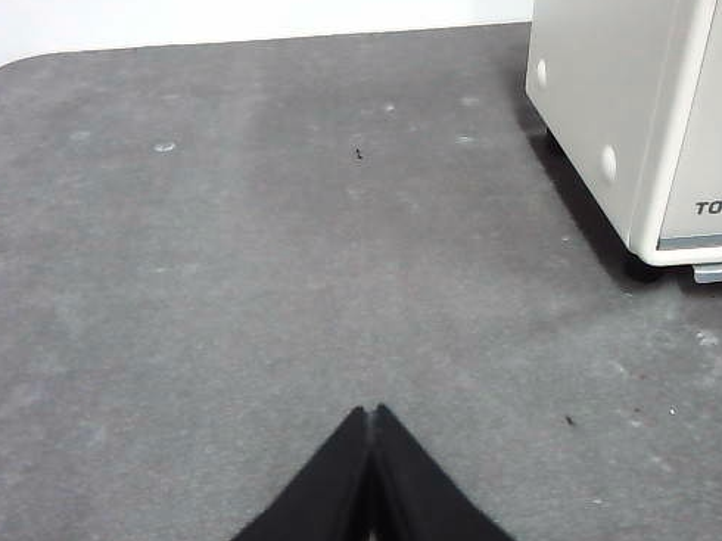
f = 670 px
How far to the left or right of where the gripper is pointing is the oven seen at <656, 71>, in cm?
For the oven seen at <656, 71>: 11.3 cm to the right.
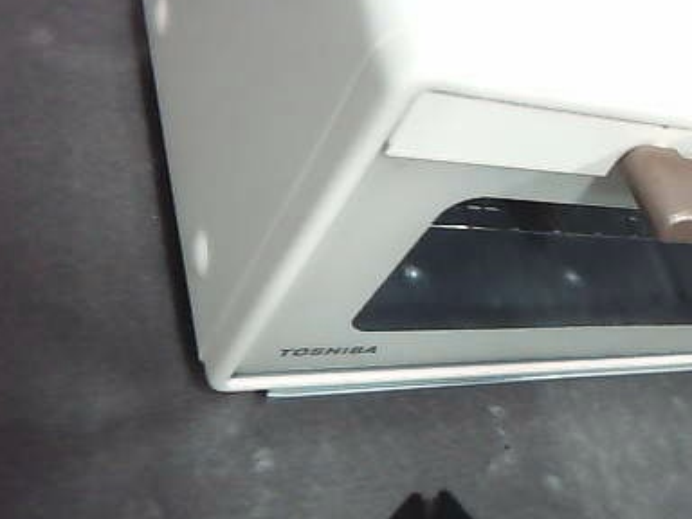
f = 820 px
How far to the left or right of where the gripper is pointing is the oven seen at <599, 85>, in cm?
For the oven seen at <599, 85>: 4.1 cm to the right.
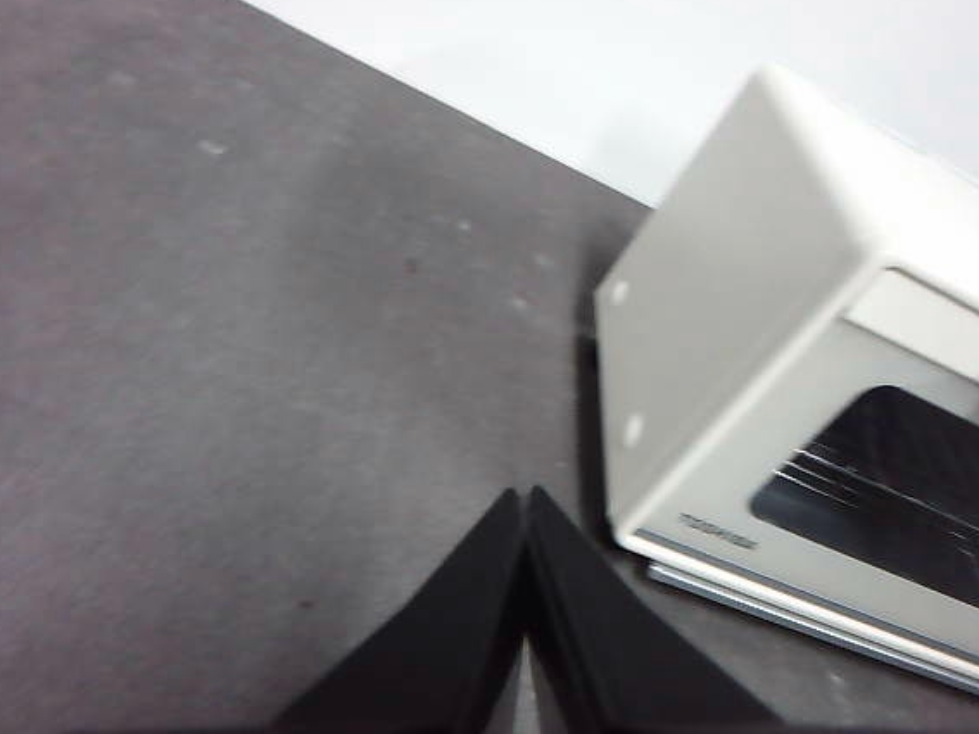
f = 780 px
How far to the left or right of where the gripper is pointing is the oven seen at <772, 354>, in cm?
For the oven seen at <772, 354>: 9.3 cm to the right.
